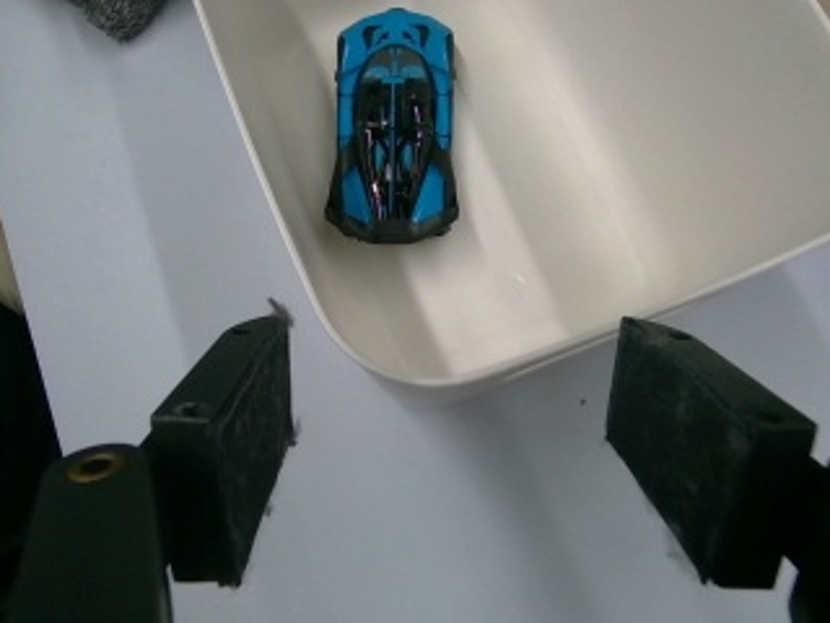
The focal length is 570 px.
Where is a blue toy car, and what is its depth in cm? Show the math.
Pixel: (395, 123)
Opposite edges: (338, 125), (452, 125)
Size in pixels = 452 - 338 = 114 px
Physical size ≈ 6.1 cm
Depth = focal length · physical size / size in pixels = 570 · 6.1 / 114 = 30.5 cm
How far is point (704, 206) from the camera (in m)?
0.271
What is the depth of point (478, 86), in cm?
34.2
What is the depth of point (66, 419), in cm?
30.2
